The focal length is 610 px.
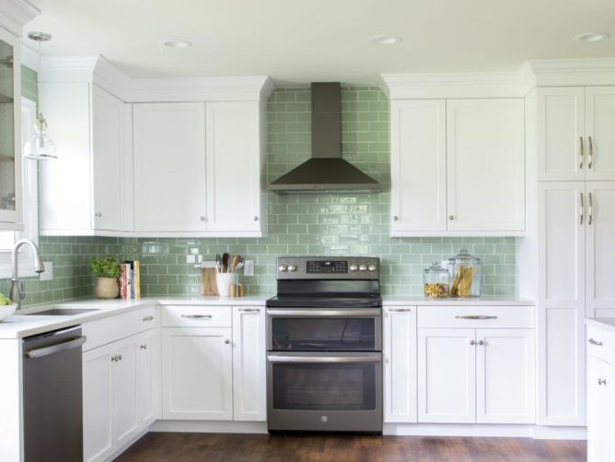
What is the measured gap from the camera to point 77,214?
3.96 m

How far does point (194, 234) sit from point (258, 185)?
0.59m

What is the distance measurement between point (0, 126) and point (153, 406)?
2044 millimetres

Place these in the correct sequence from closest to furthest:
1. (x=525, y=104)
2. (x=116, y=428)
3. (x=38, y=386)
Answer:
(x=38, y=386) → (x=116, y=428) → (x=525, y=104)

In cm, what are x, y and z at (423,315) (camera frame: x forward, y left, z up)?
(400, -77, -56)

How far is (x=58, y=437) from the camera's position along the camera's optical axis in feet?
9.32

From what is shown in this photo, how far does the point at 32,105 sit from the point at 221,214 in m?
1.34

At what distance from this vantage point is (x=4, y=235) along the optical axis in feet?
12.0

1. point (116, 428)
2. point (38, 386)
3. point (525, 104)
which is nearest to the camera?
point (38, 386)

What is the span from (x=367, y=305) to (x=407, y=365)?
478mm

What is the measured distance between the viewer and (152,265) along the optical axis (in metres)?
4.80

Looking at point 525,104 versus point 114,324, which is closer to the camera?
point 114,324

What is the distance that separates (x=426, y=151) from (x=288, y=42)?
4.07 feet

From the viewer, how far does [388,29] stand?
11.3ft

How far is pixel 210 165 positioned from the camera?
446cm

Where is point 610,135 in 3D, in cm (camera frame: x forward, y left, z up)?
(389, -197, 62)

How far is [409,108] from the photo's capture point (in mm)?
4304

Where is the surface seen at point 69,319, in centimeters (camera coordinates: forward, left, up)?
(299, 113, -42)

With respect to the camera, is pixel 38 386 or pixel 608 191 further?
pixel 608 191

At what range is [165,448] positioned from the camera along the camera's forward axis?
3875 millimetres

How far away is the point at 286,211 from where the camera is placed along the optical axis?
4703 mm

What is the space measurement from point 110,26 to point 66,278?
5.70ft

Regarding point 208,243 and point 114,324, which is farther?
point 208,243
